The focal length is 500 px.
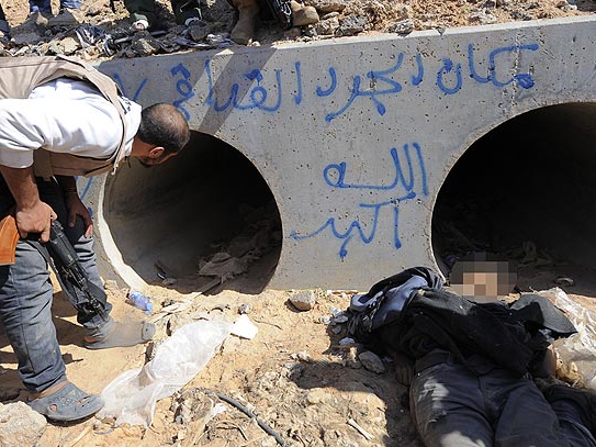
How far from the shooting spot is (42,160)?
101 inches

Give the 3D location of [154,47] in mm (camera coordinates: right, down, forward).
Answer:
(-1126, -1373, 3879)

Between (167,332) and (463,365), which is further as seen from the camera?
(167,332)

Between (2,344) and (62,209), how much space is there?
120 cm

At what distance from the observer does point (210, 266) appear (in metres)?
4.66

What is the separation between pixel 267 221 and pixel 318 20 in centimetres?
245

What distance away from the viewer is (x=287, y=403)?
276 cm

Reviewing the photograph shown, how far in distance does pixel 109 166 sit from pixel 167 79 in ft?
4.89

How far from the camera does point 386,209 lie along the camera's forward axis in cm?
381

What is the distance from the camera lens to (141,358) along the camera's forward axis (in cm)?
321

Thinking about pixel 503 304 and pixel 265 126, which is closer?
pixel 503 304

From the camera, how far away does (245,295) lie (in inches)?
162

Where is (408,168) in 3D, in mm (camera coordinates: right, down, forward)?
(806, -400, 3715)

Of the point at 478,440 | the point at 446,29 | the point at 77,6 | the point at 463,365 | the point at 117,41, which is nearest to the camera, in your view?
the point at 478,440

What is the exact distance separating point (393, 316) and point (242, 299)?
57.3 inches

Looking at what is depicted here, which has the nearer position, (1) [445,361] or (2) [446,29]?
(1) [445,361]

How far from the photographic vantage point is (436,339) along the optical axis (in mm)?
2840

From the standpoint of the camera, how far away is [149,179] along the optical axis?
15.6 feet

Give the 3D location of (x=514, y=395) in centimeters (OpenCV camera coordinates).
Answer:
(106, 85, 251)

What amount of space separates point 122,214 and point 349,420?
2.81 m

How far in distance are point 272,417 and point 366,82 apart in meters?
2.32

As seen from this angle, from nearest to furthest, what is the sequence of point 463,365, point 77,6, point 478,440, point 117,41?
point 478,440 → point 463,365 → point 117,41 → point 77,6

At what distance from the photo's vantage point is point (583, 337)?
330 centimetres
